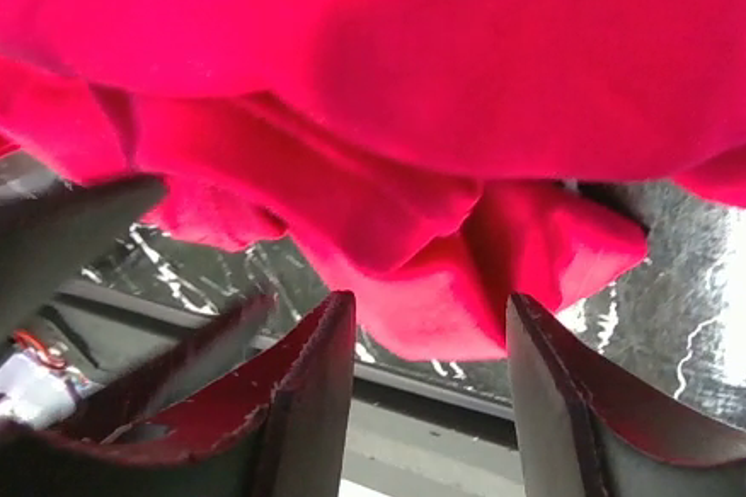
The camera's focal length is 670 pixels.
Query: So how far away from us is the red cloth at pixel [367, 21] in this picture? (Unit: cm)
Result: 9.8 cm
